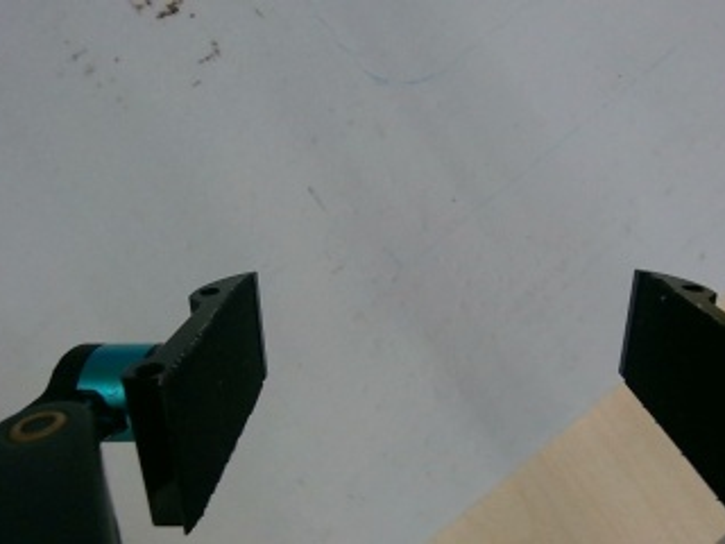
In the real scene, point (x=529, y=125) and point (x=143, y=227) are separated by 22cm, point to point.
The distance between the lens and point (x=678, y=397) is 8cm.
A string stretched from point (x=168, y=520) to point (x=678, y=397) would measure 8cm.
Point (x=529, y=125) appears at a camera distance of 27cm.
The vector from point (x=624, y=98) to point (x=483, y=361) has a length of 17cm.
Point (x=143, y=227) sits 27cm from the camera.
